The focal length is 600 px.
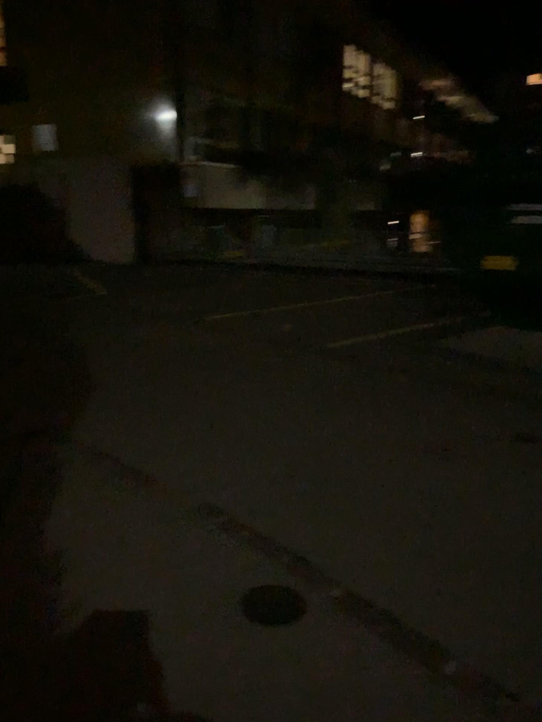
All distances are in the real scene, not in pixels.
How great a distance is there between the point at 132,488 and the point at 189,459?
0.53m

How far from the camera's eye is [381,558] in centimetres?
282

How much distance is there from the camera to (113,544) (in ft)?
9.33

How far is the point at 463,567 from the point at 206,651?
1.27 metres

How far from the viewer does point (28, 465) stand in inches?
150

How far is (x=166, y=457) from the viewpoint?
13.0 ft

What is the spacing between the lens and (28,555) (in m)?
2.74

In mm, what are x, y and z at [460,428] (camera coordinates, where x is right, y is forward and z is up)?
(1480, 4684, -589)

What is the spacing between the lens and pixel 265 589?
101 inches

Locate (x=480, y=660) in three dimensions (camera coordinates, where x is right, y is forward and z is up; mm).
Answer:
(763, 2186, -1115)

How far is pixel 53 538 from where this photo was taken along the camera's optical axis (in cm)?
289

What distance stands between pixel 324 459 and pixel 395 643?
1763mm

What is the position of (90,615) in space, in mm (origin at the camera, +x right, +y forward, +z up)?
(-693, 2324, -1011)

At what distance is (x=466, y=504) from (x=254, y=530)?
1.22 meters

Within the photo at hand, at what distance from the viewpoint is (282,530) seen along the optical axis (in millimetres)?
3049

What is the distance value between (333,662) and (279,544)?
82cm

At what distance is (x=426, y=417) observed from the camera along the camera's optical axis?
4.94 meters
